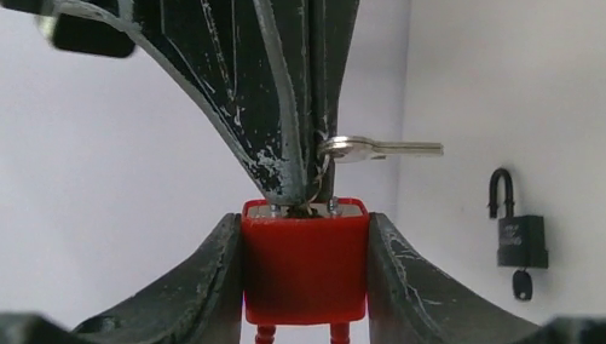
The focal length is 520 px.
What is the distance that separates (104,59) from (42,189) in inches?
7.20

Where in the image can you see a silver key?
(384,149)

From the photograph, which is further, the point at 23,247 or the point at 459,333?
the point at 23,247

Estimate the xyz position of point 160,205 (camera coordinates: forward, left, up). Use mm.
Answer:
(710, 192, -44)

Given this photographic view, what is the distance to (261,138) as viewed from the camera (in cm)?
13.8

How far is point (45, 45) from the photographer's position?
648 mm

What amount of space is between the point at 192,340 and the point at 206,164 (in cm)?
65.7

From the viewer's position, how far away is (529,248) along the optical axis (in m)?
0.464

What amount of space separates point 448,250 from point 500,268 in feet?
0.351

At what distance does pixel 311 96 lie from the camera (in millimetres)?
137

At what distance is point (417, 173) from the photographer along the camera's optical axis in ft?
2.366

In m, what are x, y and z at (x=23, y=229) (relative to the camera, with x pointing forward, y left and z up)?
(0.673, 0.356, -0.073)

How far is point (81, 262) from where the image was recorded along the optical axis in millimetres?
696

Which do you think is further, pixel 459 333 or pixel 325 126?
pixel 325 126

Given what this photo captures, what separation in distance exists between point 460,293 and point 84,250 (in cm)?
68.9

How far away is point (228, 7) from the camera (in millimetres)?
142

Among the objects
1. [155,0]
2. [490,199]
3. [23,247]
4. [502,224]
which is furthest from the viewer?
[23,247]

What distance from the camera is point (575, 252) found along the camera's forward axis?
44.2cm

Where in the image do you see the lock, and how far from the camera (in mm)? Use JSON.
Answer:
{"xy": [523, 242], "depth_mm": 471}
